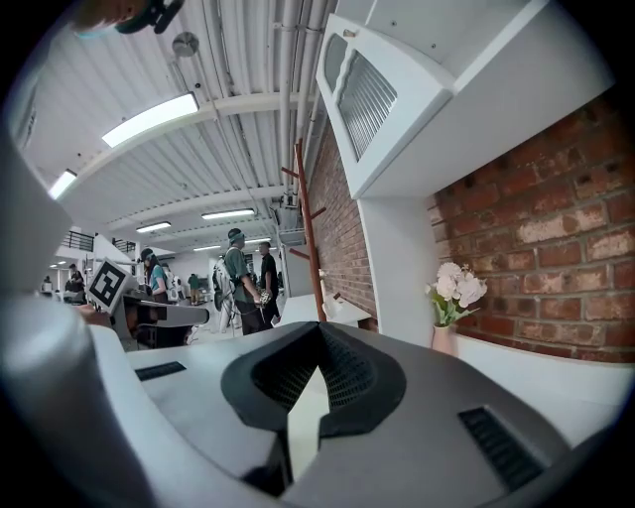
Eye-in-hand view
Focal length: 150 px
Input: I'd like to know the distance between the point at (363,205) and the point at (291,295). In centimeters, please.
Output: 214 centimeters
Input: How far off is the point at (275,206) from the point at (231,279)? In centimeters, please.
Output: 256 centimeters
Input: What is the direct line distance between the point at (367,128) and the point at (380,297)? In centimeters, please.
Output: 38 centimeters
